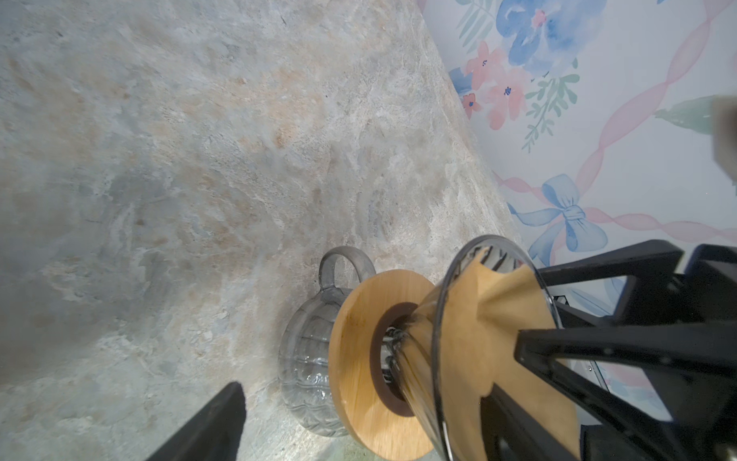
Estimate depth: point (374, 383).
roughly 14.6 cm
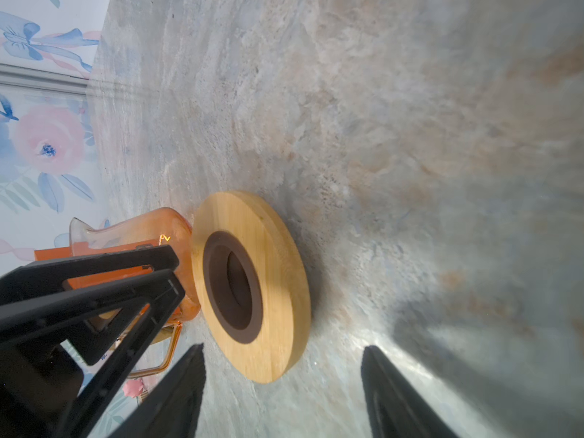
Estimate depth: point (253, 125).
roughly 14.4 cm
